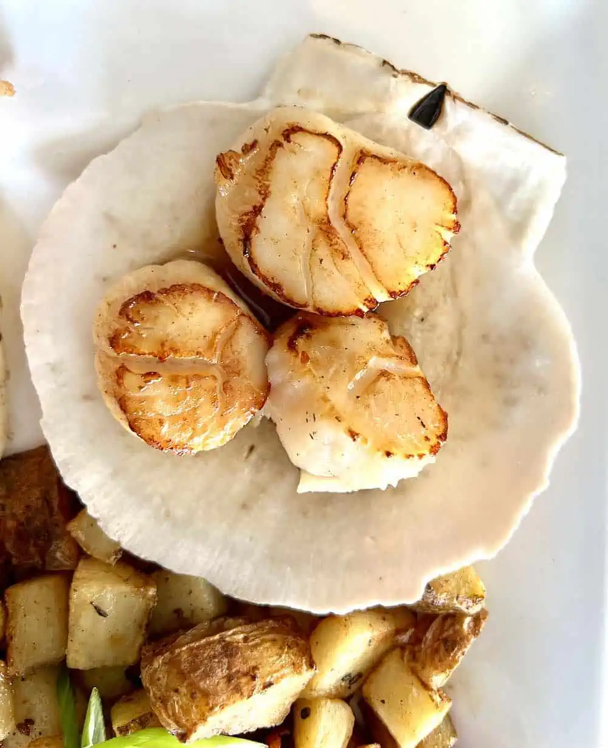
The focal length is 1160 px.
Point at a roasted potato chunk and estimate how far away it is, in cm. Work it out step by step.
Position in the image: (227, 677)
Endpoints: (149, 694), (310, 660)
Size in pixels = sqrt((310 - 149)^2 + (694 - 660)^2) = 165 px
Real size ≈ 3.8 cm
Distance from the camera = focal length * real size / size in pixels = 1160 * 3.8 / 165 = 26.7 cm
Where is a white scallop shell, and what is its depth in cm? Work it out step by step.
Position in the image: (445, 324)
Endpoints: (31, 369), (571, 338)
Size in pixels = sqrt((571 - 31)^2 + (369 - 338)^2) = 541 px
Real size ≈ 12.0 cm
Distance from the camera = focal length * real size / size in pixels = 1160 * 12.0 / 541 = 25.7 cm
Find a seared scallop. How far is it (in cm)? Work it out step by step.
Position in the image: (330, 214)
Endpoints: (216, 174), (445, 253)
Size in pixels = sqrt((445 - 216)^2 + (253 - 174)^2) = 242 px
Real size ≈ 4.9 cm
Distance from the camera = focal length * real size / size in pixels = 1160 * 4.9 / 242 = 23.5 cm
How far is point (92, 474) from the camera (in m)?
0.260
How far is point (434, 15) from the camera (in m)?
0.258
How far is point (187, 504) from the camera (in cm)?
26.2
